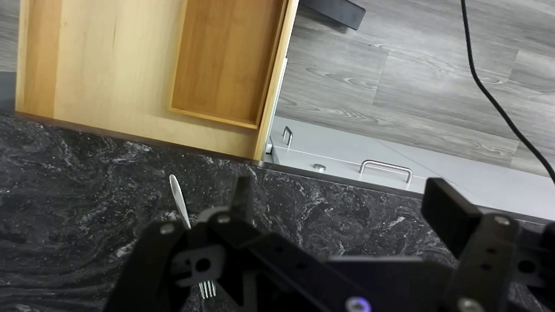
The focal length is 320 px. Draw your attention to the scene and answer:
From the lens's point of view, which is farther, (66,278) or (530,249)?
(66,278)

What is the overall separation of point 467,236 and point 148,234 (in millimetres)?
119

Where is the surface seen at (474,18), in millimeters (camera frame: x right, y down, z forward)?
(796, -567, 1302)

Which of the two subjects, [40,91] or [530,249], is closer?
[530,249]

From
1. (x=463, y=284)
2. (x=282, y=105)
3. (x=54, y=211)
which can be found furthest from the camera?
(x=282, y=105)

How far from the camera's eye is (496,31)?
1327mm

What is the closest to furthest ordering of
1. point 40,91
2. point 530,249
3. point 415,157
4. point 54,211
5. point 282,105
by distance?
point 530,249
point 54,211
point 40,91
point 415,157
point 282,105

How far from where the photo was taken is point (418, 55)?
1.320 m

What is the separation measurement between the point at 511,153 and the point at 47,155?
174.3 centimetres

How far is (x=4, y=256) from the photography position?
0.461 m

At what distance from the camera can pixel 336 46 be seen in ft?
4.205

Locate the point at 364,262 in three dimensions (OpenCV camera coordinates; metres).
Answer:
(0.026, 0.032, 0.096)

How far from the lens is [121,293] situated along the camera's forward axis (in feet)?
0.265

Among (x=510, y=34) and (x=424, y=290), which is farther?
(x=510, y=34)

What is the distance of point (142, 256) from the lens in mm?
94

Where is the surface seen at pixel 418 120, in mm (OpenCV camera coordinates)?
(609, -159, 1392)

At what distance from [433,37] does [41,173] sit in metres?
1.394

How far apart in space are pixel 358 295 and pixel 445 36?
150.4 centimetres

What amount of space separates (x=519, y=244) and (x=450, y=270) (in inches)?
1.11

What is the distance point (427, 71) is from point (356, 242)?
108.7cm

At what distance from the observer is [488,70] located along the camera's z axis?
1367 millimetres

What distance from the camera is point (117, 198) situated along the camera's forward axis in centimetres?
45.7

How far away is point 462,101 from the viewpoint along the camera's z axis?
1.392m
